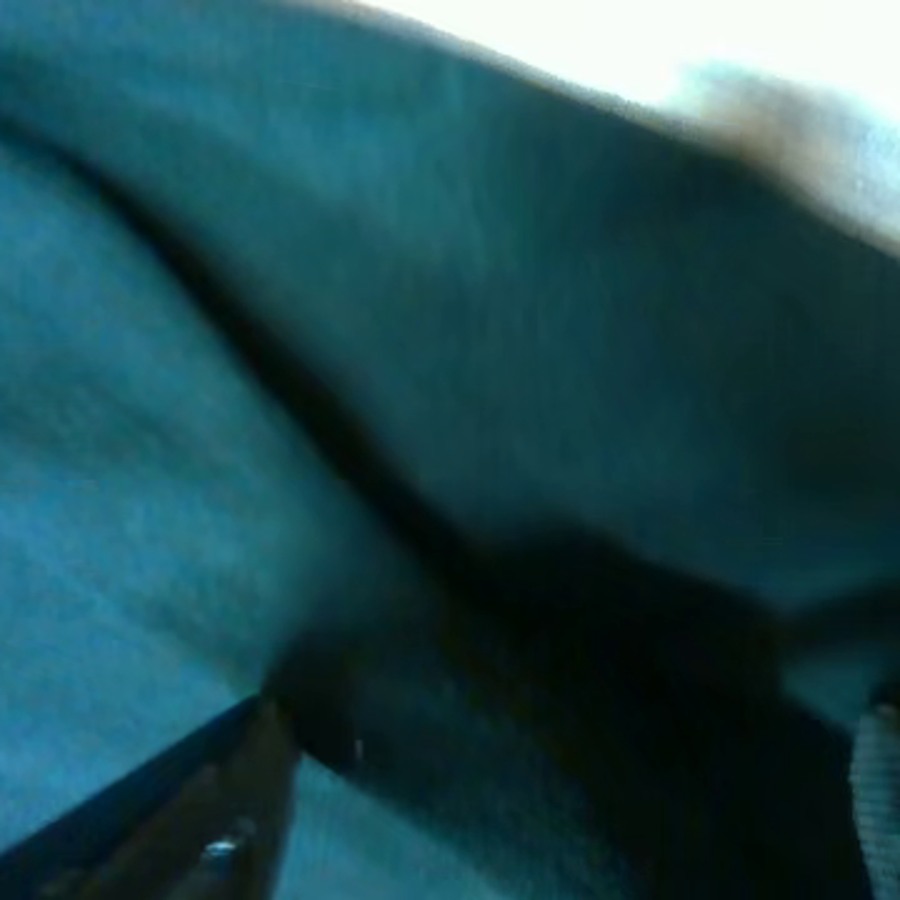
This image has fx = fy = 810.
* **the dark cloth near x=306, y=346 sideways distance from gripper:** left: 0.04m
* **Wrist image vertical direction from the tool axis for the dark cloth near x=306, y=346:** up
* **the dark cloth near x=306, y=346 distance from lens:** 0.11m
